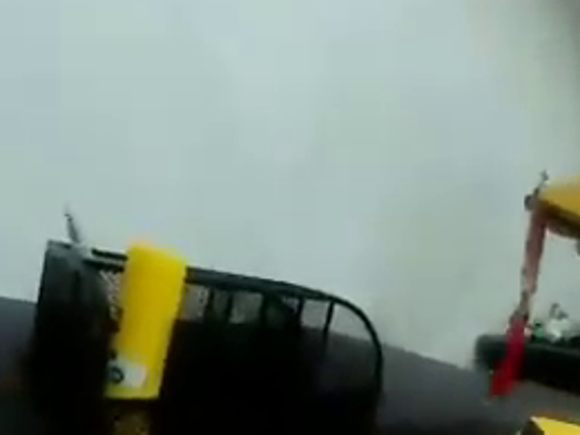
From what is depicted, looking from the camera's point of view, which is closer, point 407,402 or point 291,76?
point 407,402

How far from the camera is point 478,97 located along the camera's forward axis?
4.046 ft

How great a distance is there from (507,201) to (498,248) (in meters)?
0.15

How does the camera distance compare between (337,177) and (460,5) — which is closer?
(337,177)

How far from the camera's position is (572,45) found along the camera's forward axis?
1823 millimetres

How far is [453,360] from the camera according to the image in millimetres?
1243

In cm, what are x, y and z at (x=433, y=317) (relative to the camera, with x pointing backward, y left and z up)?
(-115.3, -36.8, -25.3)

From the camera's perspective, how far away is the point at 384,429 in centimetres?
35.4

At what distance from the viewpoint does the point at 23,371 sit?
292 mm

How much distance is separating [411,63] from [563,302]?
4.445 ft

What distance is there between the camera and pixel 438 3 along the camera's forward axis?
3.628 ft

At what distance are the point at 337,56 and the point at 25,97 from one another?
580 millimetres

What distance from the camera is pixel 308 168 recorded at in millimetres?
847

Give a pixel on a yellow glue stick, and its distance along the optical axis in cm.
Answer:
[143,324], 20.9 cm

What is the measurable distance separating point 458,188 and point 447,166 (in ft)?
0.26

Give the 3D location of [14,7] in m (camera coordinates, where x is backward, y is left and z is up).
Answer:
(-0.496, 0.351, 0.275)

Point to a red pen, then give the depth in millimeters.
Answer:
(516,329), 254 millimeters

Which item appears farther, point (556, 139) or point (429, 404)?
point (556, 139)

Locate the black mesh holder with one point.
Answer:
[239, 346]

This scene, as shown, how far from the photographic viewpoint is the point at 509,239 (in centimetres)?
140.5
